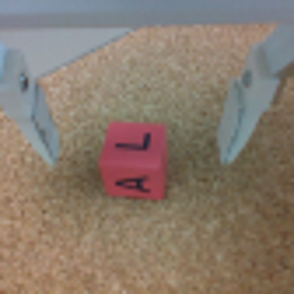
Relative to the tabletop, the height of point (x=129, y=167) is 3.2 centimetres.
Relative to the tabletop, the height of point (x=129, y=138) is 3.4 centimetres.
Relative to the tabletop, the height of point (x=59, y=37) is 2.5 centimetres.
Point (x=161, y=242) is 0.0 centimetres above the tabletop.
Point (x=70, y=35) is 2.3 centimetres above the tabletop.
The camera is 20.0 centimetres above the tabletop.
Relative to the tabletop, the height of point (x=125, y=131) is 3.3 centimetres.
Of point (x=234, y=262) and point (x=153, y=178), point (x=153, y=178) is higher.
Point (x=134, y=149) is 3.4 centimetres above the tabletop.
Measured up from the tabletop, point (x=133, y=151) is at 3.4 centimetres.
